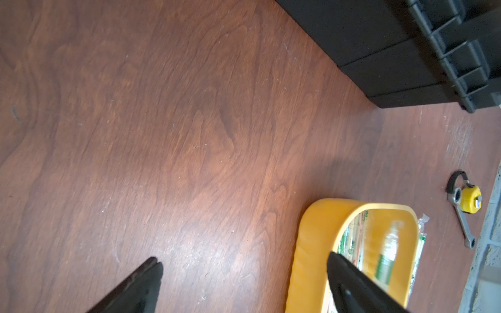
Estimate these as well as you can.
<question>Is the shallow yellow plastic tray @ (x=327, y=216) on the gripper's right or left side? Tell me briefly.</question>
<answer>Pretty sure it's right.</answer>
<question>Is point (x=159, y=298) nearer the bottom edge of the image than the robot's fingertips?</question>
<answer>Yes.</answer>
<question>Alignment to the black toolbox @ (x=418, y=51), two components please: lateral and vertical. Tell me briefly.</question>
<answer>Just 15.8cm to the right and 9.8cm up.</answer>
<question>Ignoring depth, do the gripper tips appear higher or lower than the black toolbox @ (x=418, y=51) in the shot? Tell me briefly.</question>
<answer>The gripper tips are lower in the shot.</answer>
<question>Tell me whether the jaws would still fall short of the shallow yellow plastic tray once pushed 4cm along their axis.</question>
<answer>yes</answer>
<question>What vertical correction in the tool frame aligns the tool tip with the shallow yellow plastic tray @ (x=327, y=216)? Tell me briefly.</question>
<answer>You'd move 5.3cm down.</answer>
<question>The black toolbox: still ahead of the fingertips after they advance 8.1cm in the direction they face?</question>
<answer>yes</answer>
